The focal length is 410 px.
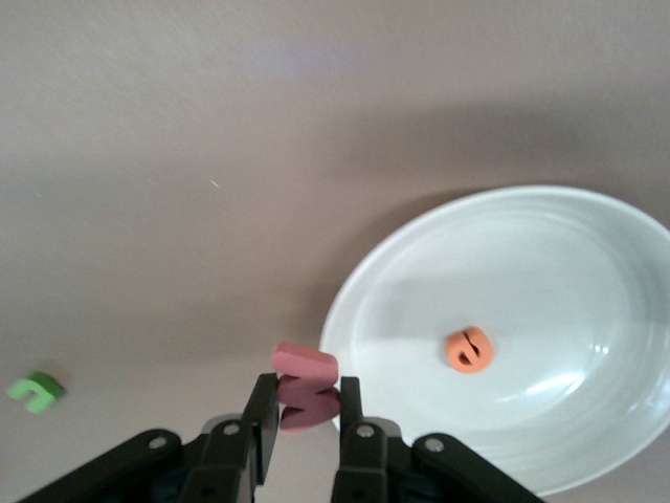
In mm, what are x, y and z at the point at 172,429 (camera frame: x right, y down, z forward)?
(-113, 120, 274)

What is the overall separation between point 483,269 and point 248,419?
0.472 ft

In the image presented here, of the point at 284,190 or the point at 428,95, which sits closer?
the point at 428,95

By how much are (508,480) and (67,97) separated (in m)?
0.24

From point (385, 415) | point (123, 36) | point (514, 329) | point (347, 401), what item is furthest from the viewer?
point (385, 415)

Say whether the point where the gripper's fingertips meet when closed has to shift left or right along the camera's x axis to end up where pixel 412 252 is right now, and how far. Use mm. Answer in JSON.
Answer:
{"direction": "right", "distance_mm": 49}

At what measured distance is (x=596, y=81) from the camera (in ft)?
0.60

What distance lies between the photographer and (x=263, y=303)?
0.23 meters

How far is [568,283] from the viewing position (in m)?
0.21

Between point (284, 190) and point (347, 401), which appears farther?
point (284, 190)

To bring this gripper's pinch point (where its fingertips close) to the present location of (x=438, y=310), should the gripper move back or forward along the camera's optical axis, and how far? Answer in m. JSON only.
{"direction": "forward", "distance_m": 0.061}

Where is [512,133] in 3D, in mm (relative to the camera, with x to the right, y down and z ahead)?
(83, -57, 192)

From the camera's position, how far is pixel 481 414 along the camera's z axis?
25.2 centimetres

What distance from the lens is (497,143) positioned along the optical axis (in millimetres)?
194

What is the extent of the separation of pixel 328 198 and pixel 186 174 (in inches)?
2.89

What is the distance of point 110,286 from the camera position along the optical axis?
234mm

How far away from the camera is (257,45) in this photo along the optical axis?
183 mm

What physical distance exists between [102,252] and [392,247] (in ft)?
0.53

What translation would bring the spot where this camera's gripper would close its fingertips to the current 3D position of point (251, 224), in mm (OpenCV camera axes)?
(-35, -75, 52)

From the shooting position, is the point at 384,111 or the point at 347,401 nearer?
the point at 347,401

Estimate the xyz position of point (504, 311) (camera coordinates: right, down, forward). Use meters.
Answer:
(0.092, 0.032, 0.224)

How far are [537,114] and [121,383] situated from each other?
286mm

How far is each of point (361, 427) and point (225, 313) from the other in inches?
5.53

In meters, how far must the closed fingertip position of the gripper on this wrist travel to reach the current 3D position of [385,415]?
0.10

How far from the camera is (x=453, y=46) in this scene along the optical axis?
0.18m

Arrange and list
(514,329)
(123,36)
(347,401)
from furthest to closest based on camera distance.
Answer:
(514,329), (123,36), (347,401)

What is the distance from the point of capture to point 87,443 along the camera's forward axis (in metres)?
0.28
